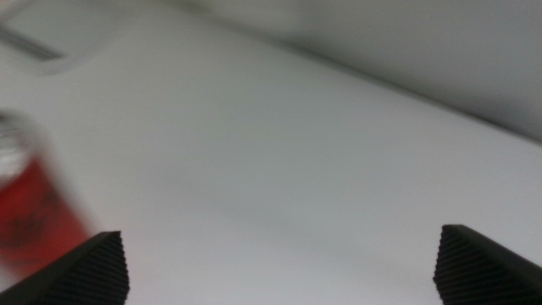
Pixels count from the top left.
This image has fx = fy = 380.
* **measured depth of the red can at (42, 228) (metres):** 0.241
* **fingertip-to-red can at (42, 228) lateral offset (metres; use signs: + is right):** -0.149
